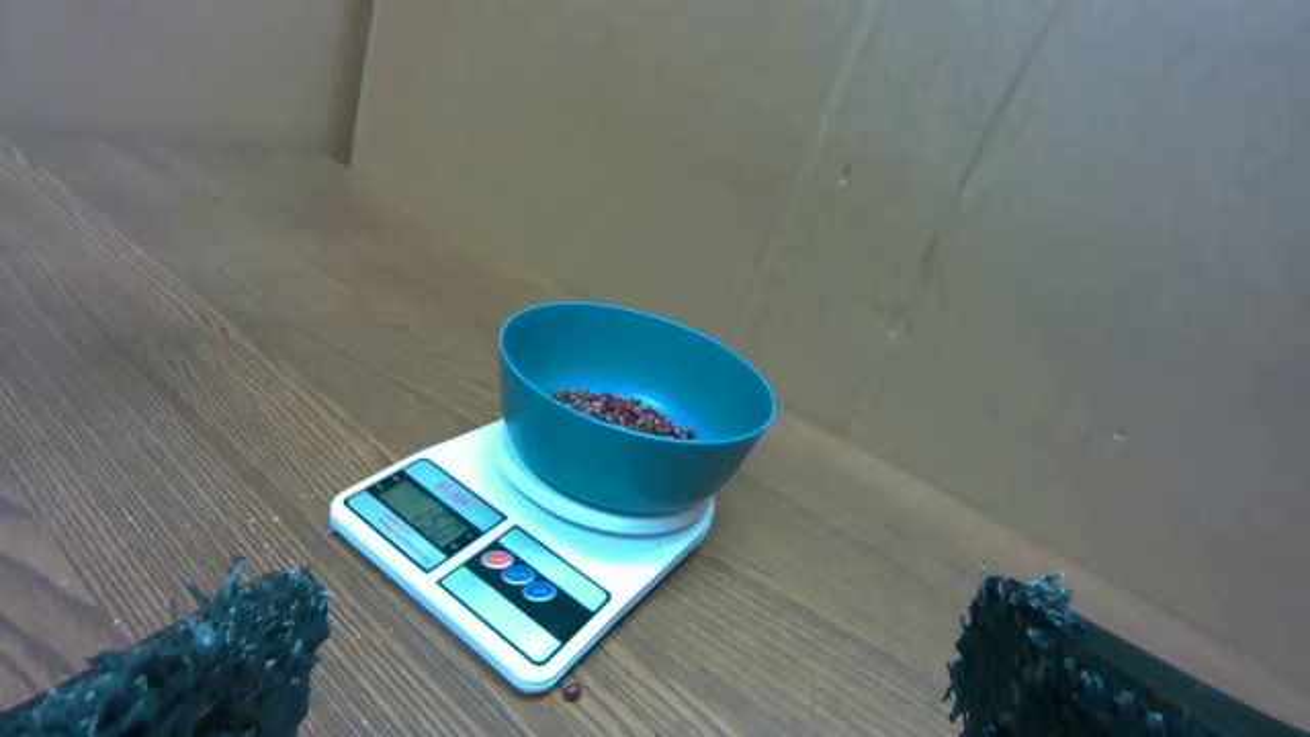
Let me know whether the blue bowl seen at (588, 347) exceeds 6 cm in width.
yes

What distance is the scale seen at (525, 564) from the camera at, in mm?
Somewhere near 339 mm.

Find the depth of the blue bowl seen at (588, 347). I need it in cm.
Around 46.4 cm.

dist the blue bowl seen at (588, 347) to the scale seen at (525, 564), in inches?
6.7 in or so.

